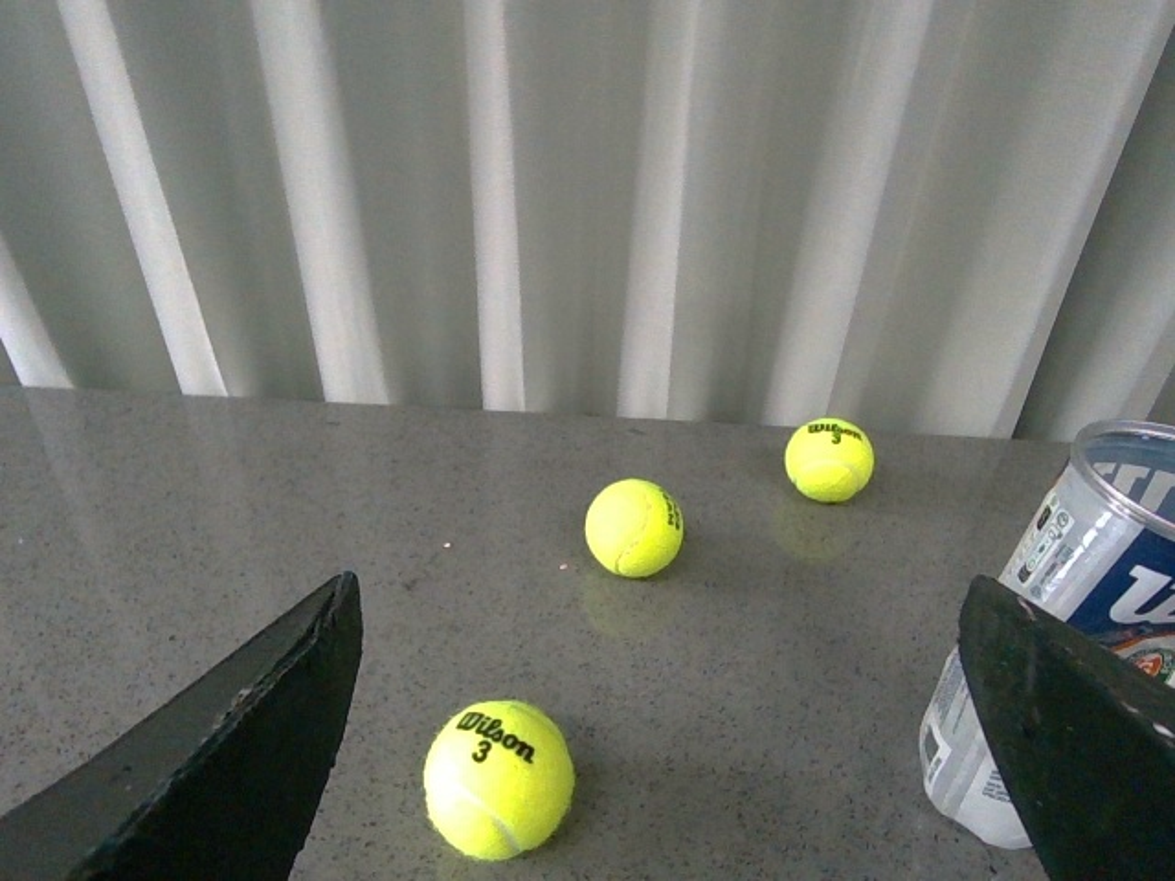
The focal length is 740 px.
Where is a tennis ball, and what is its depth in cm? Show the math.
Location: (500, 775)
Endpoints: (425, 780), (573, 780)
Size in pixels = 573 - 425 = 148 px
True size ≈ 6.6 cm
Depth = focal length × true size / size in pixels = 740 × 6.6 / 148 = 33.0 cm
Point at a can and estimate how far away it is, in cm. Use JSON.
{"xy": [1091, 560], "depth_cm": 26.6}
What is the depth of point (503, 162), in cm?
57.5
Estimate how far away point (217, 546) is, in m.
0.518
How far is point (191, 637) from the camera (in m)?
0.442
